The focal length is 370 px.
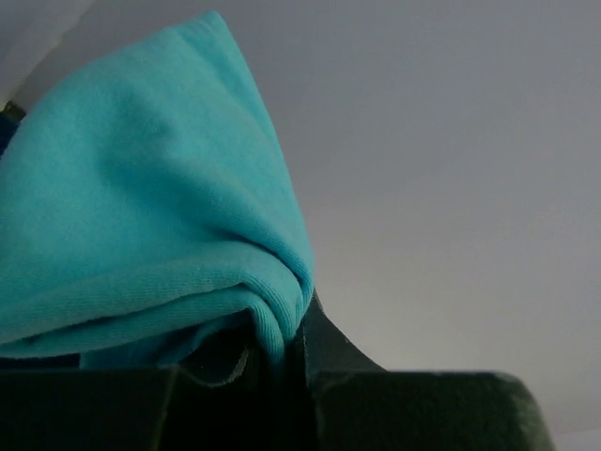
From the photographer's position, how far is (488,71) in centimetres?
26.5

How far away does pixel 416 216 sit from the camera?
36.7 centimetres

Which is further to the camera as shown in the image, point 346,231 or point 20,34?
point 346,231

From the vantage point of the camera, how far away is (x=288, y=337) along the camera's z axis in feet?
0.31

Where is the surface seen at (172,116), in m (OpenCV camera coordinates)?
(-0.051, -0.043, 0.139)

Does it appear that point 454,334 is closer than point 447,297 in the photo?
No

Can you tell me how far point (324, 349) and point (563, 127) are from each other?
317 mm

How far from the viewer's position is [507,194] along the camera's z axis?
1.135ft

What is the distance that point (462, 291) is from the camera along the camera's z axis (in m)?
0.46

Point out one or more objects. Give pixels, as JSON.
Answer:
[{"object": "turquoise t-shirt", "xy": [140, 216]}]

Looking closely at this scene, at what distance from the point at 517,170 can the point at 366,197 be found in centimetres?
13.7

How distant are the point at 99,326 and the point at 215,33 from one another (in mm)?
145

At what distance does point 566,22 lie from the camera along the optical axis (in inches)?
9.55

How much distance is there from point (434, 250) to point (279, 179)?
0.30m

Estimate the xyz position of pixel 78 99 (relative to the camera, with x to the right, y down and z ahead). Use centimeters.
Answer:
(-8.3, -4.7, 13.1)

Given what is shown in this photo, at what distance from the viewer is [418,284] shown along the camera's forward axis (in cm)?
44.6

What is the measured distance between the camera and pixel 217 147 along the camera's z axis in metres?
0.14

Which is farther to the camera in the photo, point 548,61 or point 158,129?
point 548,61
